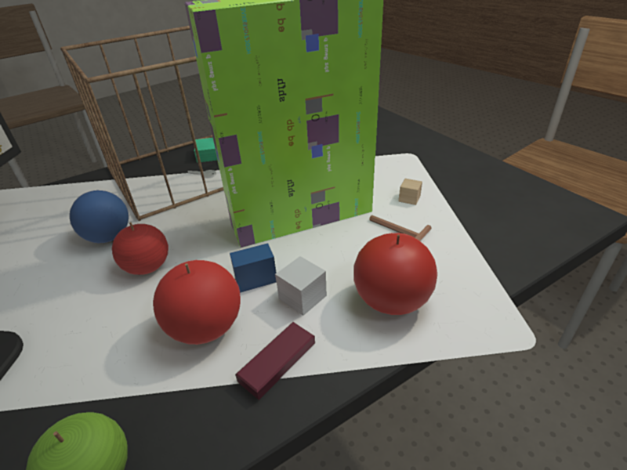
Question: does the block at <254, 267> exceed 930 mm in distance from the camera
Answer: No

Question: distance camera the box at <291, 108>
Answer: 430 mm

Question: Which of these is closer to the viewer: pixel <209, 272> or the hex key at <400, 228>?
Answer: Pixel <209, 272>

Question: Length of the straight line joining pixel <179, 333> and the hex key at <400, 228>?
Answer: 291 mm

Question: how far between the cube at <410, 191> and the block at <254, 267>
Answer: 247 mm

